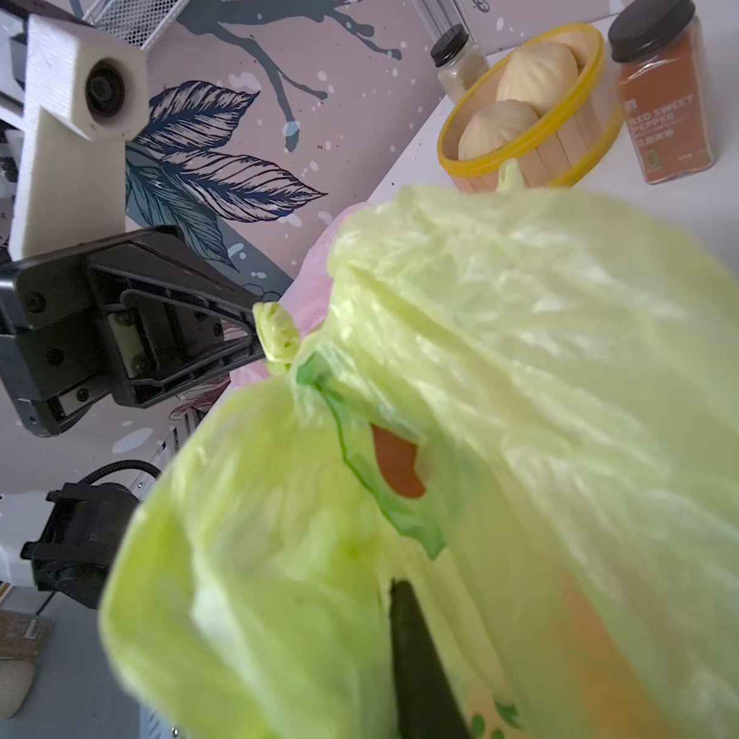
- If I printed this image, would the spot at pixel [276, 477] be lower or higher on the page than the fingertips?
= higher
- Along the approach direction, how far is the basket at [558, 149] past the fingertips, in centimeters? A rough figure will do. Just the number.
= 33
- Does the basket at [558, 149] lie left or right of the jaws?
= right
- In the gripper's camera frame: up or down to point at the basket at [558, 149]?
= up
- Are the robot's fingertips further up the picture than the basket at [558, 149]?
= no
